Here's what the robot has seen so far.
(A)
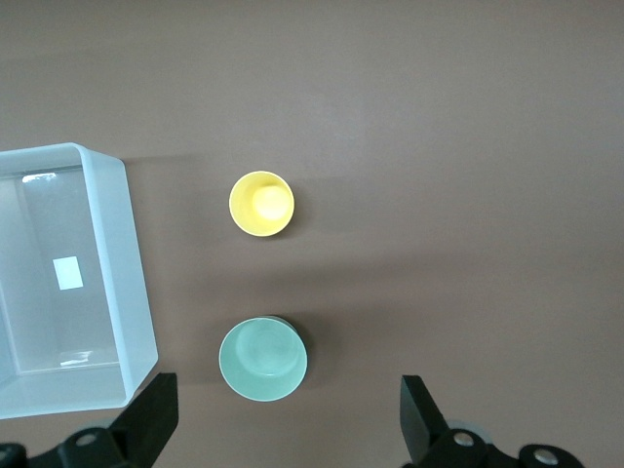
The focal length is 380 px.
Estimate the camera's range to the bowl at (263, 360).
555 mm
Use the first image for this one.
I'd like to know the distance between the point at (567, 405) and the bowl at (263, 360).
451 mm
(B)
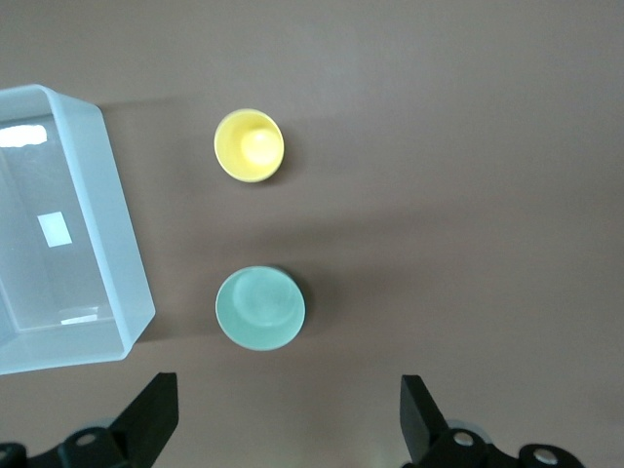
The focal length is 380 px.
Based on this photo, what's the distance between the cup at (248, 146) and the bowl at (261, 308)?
230 mm
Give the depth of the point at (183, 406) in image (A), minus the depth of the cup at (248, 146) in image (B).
88 mm
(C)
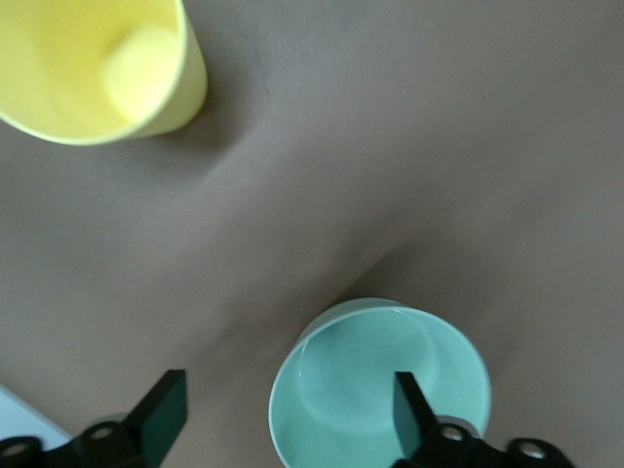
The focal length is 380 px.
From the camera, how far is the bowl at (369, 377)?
234 mm
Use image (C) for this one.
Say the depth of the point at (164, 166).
203 mm
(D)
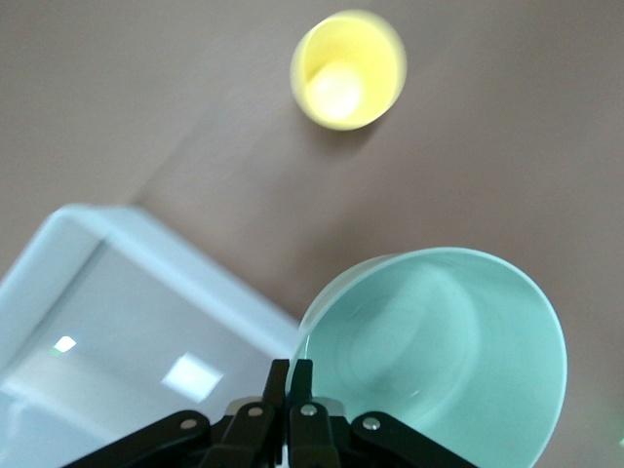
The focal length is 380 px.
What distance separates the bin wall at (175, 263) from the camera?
291 mm
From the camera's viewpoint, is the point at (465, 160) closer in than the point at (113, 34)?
no
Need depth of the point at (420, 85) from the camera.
346 mm
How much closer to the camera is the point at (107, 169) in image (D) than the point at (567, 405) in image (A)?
212 mm
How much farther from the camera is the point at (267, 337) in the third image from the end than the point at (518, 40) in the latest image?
192 mm
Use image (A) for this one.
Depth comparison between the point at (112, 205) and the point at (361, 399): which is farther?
the point at (361, 399)
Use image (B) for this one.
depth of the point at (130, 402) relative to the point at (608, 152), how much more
117 mm
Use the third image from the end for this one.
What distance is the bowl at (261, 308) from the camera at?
549 mm
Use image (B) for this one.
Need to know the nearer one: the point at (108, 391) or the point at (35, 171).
the point at (35, 171)
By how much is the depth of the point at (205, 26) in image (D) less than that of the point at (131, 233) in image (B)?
196 mm
